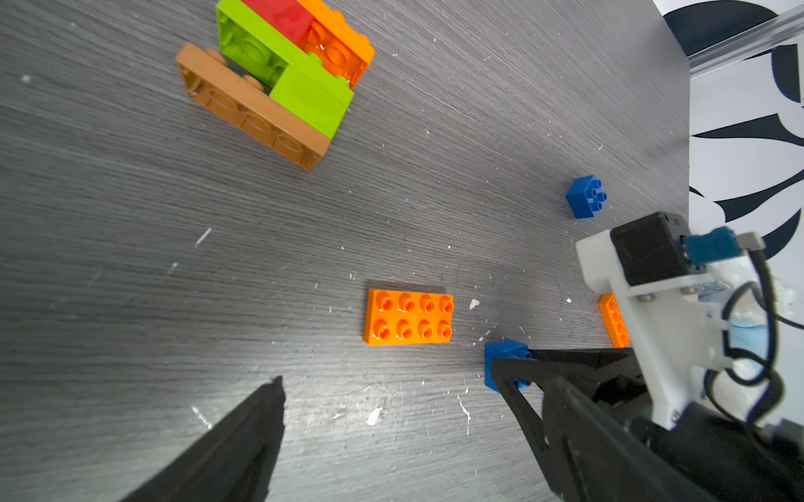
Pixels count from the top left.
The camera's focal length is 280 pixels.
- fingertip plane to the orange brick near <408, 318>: 8.1cm
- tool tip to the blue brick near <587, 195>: 29.3cm
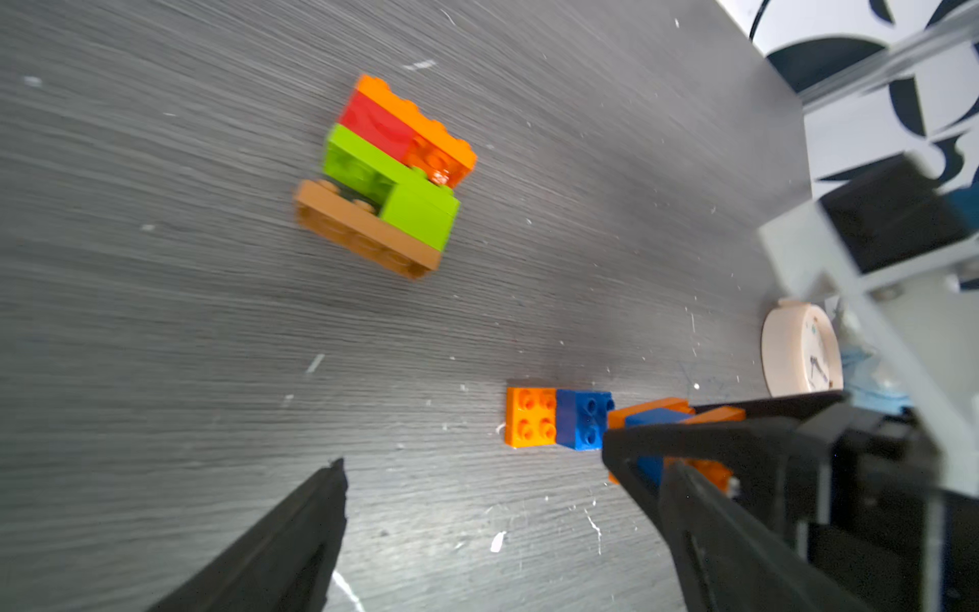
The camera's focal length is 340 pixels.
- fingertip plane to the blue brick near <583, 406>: 9.2cm
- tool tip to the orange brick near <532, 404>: 11.4cm
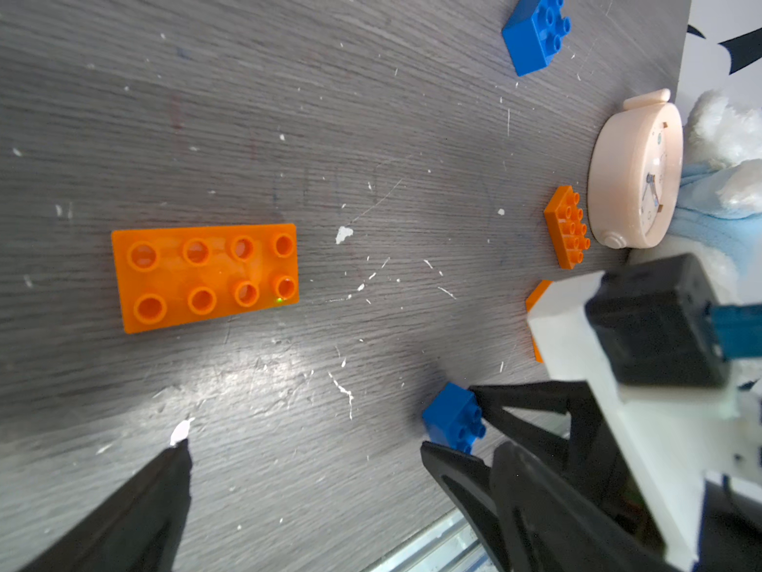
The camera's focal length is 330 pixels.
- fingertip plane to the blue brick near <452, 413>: 8.4cm
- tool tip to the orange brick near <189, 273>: 7.6cm
